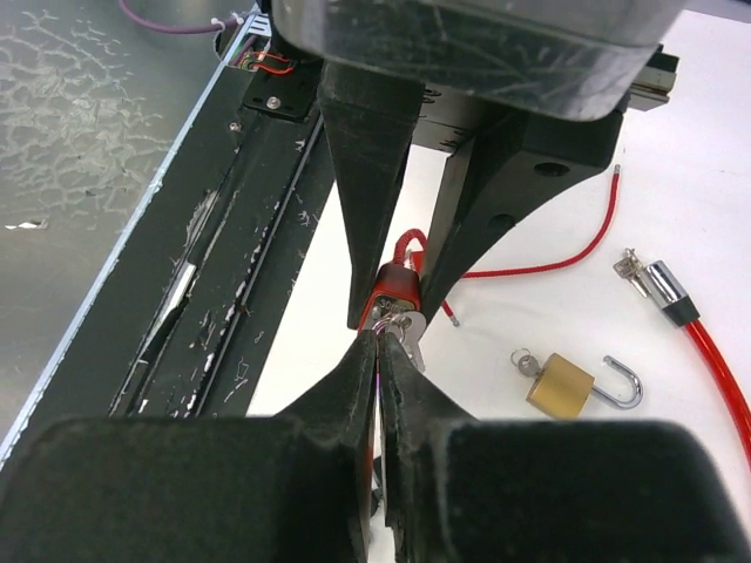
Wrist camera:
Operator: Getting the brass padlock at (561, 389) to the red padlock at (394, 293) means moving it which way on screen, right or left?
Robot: Left
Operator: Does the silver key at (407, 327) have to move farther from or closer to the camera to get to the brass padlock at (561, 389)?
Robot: Farther
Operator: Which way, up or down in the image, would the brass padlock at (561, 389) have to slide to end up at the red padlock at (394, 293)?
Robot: Up
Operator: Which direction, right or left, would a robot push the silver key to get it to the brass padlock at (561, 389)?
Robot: Right
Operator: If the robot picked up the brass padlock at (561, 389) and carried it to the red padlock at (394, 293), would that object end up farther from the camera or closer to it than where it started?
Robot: Closer
